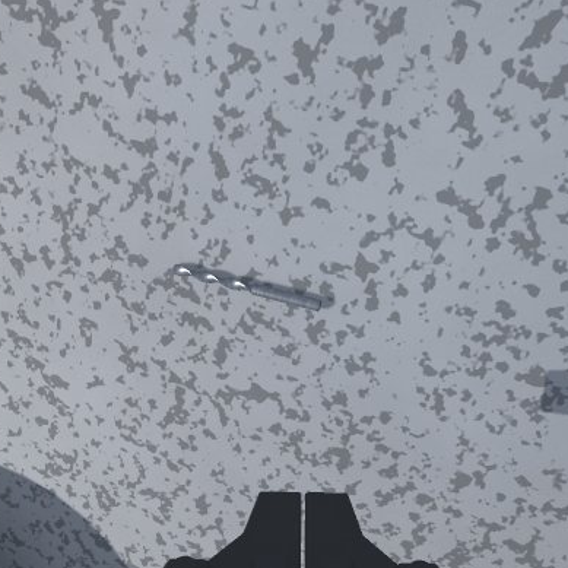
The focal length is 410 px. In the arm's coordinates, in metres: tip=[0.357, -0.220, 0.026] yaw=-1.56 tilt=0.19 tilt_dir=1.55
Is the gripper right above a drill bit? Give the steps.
Drill bit: at (251, 288)
Where the gripper would land: (333, 400)
Offset right in the picture: about -0.028 m
Offset up in the picture: about 0.039 m
Picture right, in the arm's axes = (cos(yaw), sin(yaw)) = (cos(-1.56), sin(-1.56)) = (0.011, -1.000)
Picture up, in the arm's axes = (-sin(yaw), cos(yaw)) = (1.000, 0.011)
Move = offset right * picture right + offset up * picture up = -0.028 * (0.011, -1.000) + 0.039 * (1.000, 0.011) = (0.039, 0.028) m
New position = tip + move = (0.357, -0.220) + (0.039, 0.028) = (0.396, -0.192) m
Length of the move = sqrt(0.039^2 + 0.028^2) = 0.048 m
Lined up (within 0.02 m)? 0.048 >= 0.02, so no
